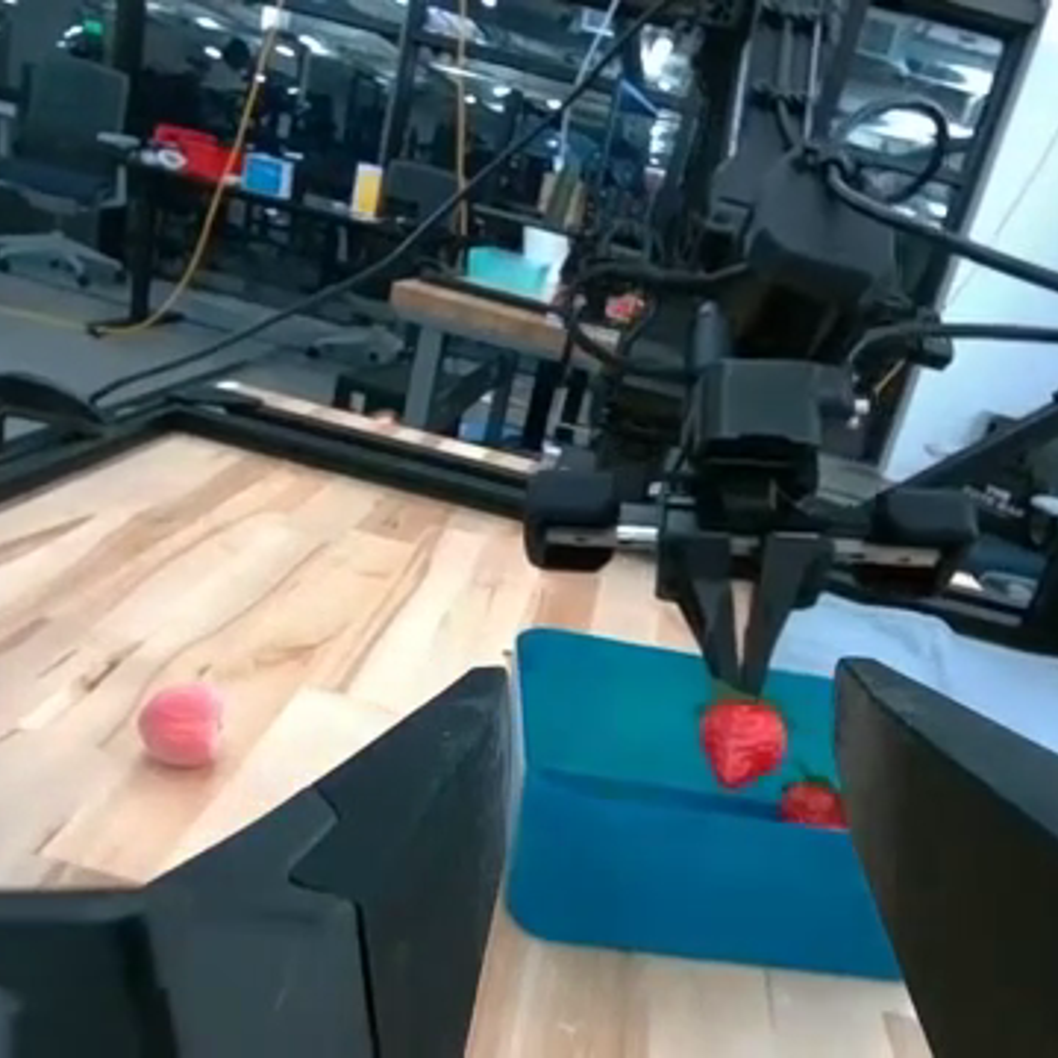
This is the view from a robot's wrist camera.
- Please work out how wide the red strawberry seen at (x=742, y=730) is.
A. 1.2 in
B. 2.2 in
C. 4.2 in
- A
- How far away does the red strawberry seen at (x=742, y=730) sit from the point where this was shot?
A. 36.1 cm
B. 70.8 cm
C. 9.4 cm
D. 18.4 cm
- A
